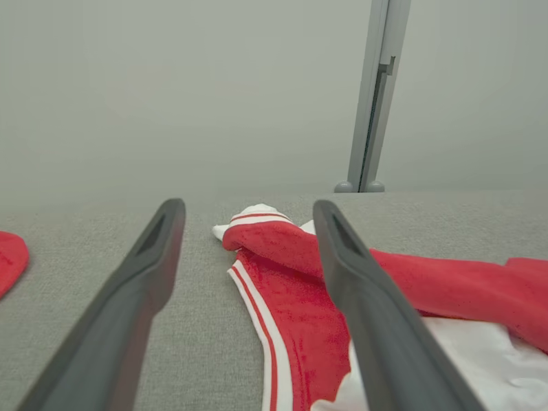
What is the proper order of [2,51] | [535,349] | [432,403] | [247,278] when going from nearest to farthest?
[432,403] → [535,349] → [247,278] → [2,51]

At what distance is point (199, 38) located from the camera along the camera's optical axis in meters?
0.57

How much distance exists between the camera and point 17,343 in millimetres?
223

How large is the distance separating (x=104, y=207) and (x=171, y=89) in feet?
0.99

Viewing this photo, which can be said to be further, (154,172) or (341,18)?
(154,172)

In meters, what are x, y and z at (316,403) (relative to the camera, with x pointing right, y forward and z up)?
(0.023, 0.186, -0.106)

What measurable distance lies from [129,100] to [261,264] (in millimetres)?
489

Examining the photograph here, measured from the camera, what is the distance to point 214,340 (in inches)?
9.05

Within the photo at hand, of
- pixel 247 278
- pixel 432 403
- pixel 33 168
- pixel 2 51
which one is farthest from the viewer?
pixel 33 168

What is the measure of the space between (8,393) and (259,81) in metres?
0.56

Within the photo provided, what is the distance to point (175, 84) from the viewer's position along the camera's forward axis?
23.91 inches

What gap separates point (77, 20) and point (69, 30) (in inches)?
0.88

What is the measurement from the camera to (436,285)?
22.2cm

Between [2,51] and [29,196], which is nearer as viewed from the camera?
[2,51]

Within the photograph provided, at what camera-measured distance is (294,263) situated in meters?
0.26

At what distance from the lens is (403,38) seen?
603mm

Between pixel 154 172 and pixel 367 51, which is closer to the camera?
pixel 367 51

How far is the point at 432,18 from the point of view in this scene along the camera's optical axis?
0.59 m

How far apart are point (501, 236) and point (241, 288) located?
0.27 metres

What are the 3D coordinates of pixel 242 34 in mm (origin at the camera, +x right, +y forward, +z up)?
(-55, 576, 302)

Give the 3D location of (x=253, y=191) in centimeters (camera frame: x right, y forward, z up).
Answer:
(-4.4, 72.9, 3.0)

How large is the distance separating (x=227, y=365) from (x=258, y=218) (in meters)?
0.11

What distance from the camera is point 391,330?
65 millimetres
